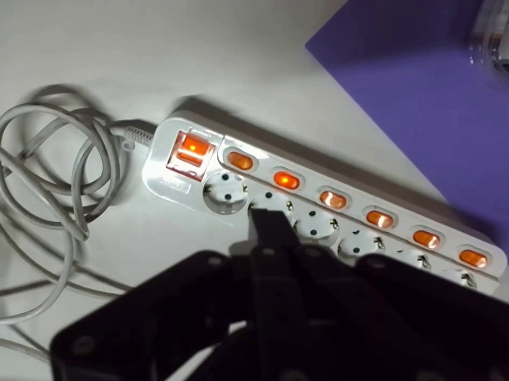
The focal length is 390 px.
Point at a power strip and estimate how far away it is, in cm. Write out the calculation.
Pixel: (310, 191)
Endpoints: (151, 145), (497, 282)
Apparent size = √((497 − 151)² + (282 − 145)²) = 372 px
Physical size ≈ 31.1 cm
Distance = focal length × physical size / apparent size = 390 × 31.1 / 372 = 32.6 cm
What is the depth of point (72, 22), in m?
0.34
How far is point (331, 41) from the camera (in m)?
0.32
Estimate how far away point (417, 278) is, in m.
0.11
